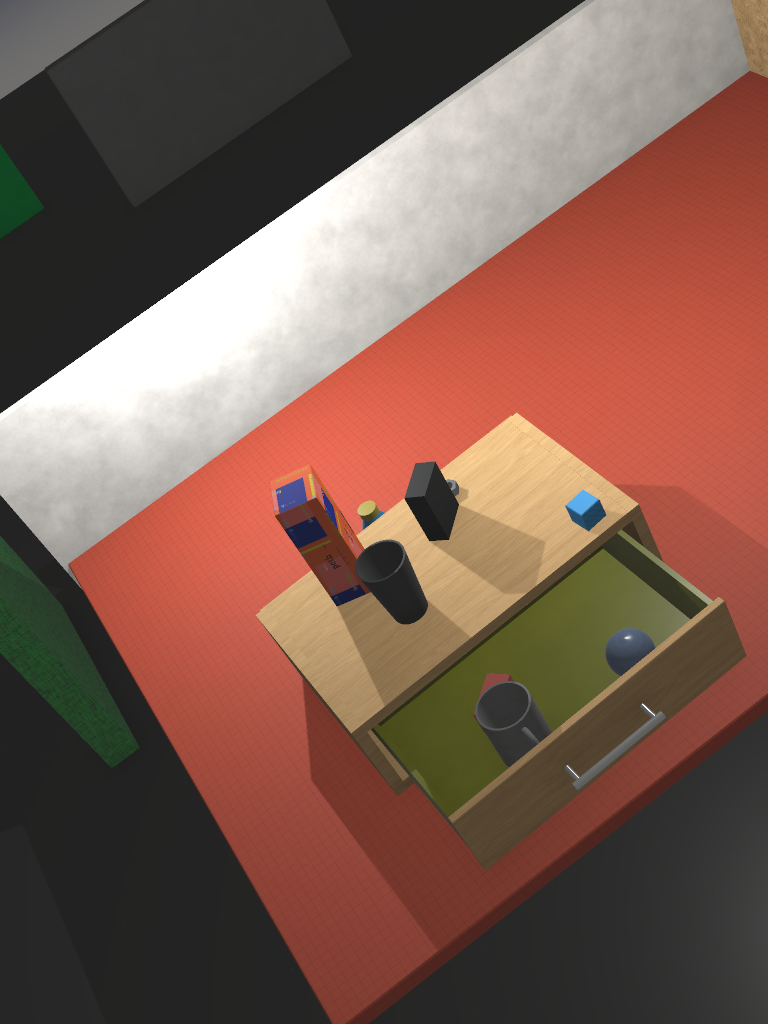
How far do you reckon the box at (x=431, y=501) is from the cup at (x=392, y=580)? About 0.5 feet, straight-line.
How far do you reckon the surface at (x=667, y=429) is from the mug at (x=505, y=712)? About 1.9 feet, straight-line.
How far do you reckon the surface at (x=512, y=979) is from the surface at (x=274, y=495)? About 3.3 feet, straight-line.
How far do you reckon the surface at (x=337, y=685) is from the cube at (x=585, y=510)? About 1.3 feet, straight-line.
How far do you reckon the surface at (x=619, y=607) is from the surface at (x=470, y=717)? About 0.9 feet, straight-line.
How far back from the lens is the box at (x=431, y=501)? I'd say 6.7 feet.
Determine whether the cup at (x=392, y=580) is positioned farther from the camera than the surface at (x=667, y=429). no
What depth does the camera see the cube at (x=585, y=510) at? It's 6.4 feet away.
